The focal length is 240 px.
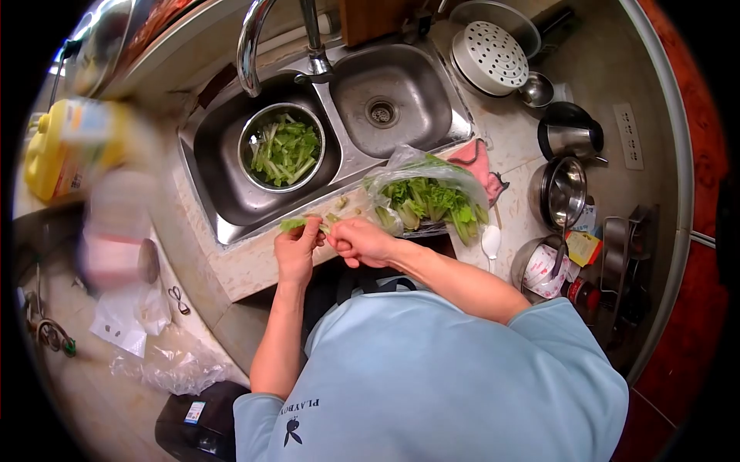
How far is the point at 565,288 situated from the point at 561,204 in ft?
1.047

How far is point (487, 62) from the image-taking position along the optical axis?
1.249 ft

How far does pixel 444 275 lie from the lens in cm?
36.7

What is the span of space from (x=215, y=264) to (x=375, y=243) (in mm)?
464

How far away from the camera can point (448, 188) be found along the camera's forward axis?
0.467 metres

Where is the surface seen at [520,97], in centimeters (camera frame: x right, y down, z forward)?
(41.4, -38.0, 50.0)

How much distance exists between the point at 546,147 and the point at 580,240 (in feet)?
1.015

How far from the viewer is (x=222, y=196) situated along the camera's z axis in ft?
2.177

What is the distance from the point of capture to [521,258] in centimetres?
57.4

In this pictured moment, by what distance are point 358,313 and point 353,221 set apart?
0.148m

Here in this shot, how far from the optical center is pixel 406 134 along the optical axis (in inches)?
26.33

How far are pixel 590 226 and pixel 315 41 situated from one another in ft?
2.881

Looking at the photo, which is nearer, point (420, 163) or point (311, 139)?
point (420, 163)

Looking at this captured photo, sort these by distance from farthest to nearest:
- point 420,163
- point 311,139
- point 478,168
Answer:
point 311,139, point 478,168, point 420,163

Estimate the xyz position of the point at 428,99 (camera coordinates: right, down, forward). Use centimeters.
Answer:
(17.2, -41.8, 66.0)

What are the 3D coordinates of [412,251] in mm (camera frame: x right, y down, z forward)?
(60, 34, 375)

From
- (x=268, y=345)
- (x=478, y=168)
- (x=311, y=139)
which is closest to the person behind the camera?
(x=268, y=345)

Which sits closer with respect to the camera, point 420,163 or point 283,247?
point 283,247

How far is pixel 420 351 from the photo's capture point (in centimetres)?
23.8

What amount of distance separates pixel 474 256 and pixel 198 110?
2.858 ft

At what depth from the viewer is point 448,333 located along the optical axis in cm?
25.3

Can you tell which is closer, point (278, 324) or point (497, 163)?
point (278, 324)

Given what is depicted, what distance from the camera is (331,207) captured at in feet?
1.680
